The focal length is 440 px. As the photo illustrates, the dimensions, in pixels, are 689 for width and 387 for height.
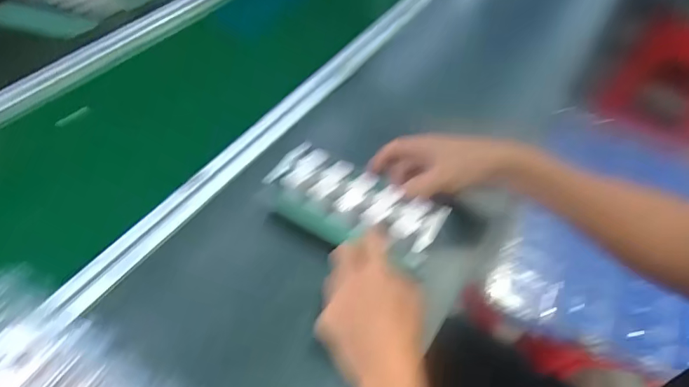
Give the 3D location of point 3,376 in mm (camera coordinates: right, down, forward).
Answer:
(-275, 148, 358)

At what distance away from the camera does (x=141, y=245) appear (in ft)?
1.607

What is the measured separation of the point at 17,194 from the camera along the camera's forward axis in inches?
35.17

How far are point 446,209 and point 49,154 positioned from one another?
2.671ft

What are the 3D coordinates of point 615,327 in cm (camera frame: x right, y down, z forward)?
(39.6, 19.6, 61.3)

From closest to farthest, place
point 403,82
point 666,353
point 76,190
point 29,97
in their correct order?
1. point 666,353
2. point 29,97
3. point 76,190
4. point 403,82

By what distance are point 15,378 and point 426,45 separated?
91.5cm

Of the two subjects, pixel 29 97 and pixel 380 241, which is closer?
pixel 380 241

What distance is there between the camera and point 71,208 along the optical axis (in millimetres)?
902

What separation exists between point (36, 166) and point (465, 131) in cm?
117.6

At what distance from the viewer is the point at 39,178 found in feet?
2.925

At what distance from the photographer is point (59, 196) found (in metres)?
0.897

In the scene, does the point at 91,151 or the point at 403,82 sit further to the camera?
the point at 403,82

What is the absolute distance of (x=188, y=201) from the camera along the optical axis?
0.544 metres

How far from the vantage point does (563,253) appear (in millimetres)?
639

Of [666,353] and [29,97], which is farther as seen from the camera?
[29,97]

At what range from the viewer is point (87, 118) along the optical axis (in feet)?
2.801

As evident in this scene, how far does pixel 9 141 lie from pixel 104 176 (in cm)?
18.8

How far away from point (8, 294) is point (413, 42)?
0.788 meters

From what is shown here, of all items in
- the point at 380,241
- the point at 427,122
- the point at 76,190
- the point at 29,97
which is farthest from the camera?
the point at 427,122

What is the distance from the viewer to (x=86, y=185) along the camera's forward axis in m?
0.891

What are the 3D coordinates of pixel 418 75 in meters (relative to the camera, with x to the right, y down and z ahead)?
(0.181, -0.286, 1.059)

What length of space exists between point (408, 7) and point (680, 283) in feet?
2.054
